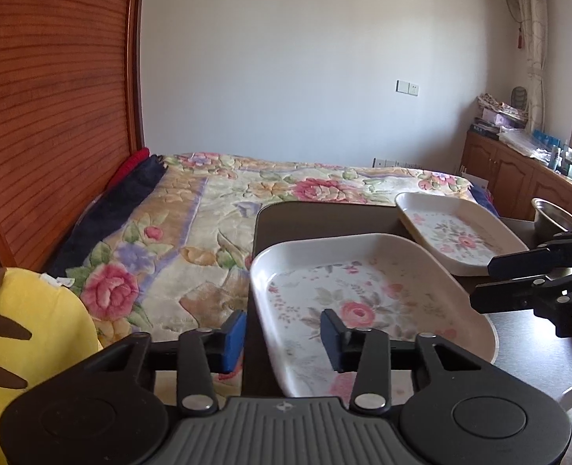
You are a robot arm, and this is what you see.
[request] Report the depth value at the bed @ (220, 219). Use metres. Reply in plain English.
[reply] The distance from the camera to the bed @ (220, 219) is 0.796 m.
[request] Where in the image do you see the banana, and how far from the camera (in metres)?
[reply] No banana in view, so I can't say.
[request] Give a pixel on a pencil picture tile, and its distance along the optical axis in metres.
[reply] I can't spot any pencil picture tile.
